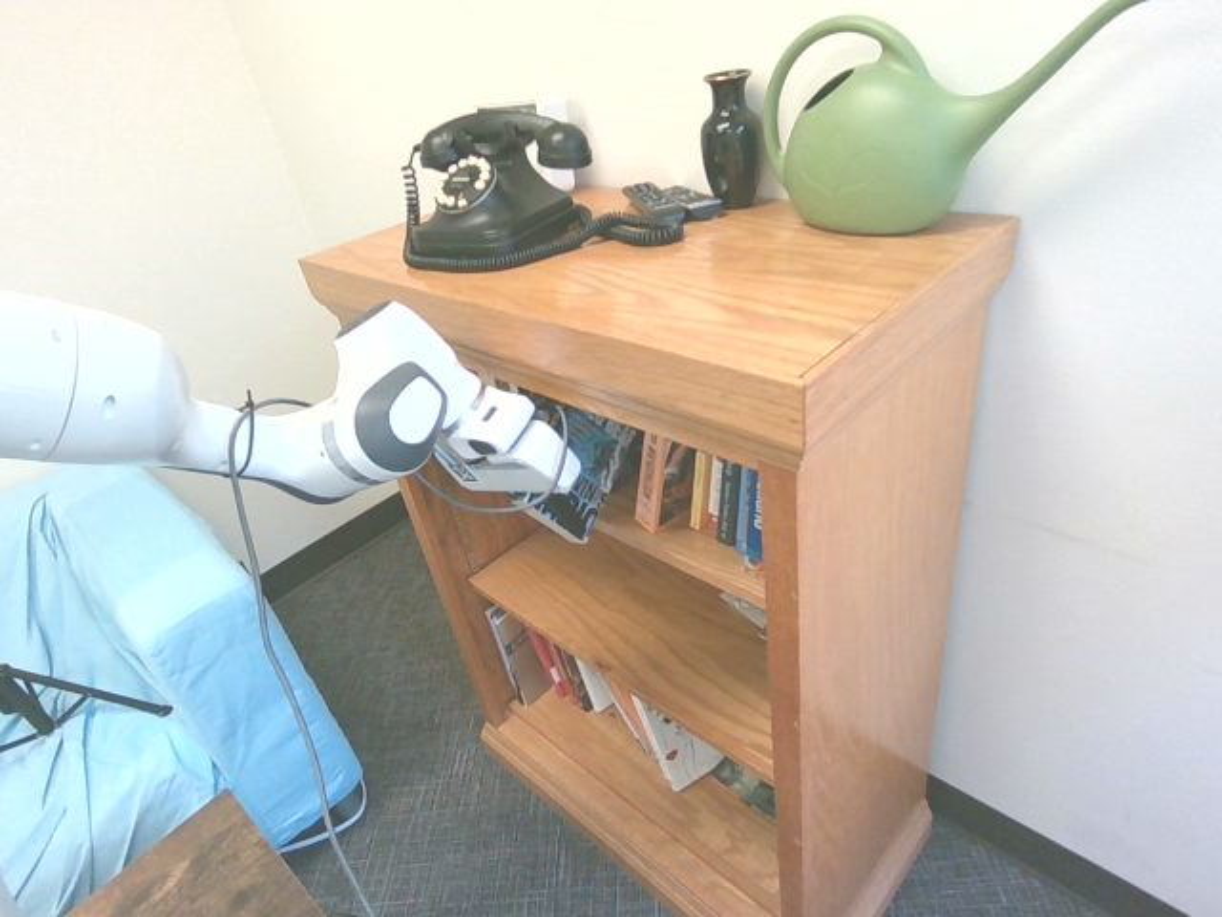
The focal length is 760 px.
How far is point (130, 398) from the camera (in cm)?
50.4
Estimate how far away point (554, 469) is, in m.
0.764
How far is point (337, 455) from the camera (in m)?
0.680
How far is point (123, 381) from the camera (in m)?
0.500
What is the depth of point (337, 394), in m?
0.691
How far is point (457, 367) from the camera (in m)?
0.762
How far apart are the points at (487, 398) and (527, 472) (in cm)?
8.7
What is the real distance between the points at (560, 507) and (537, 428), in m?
0.131
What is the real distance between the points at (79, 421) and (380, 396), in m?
0.231
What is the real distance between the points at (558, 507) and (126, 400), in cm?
45.2
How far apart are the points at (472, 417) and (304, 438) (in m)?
0.159
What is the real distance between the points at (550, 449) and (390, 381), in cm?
17.2
